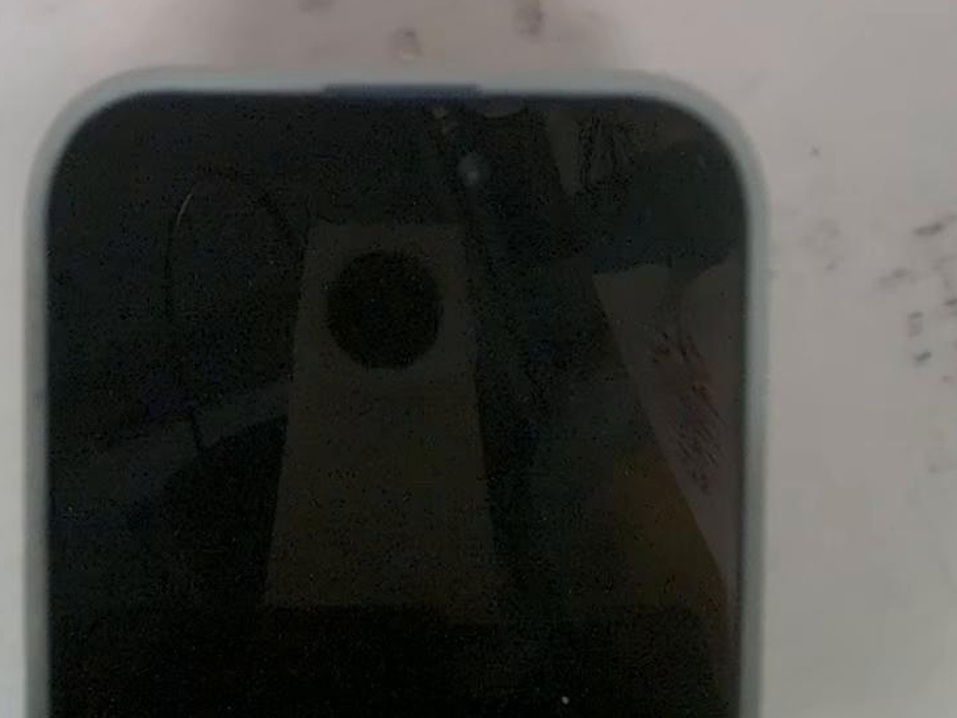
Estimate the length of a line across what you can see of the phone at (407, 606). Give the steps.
Physical size ≈ 7.1 cm
Endpoints: (36, 604), (753, 608)
Size in pixels = √((753 - 36)² + (608 - 604)²) = 717 px
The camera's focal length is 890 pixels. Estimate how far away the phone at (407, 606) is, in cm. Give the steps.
Depth = focal length · physical size / size in pixels = 890 · 7.1 / 717 = 8.8 cm
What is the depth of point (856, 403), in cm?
12.0
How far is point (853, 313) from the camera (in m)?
0.119
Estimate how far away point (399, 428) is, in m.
0.087
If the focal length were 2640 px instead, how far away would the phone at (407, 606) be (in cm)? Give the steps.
Depth = focal length · physical size / size in pixels = 2640 · 7.1 / 717 = 26.1 cm
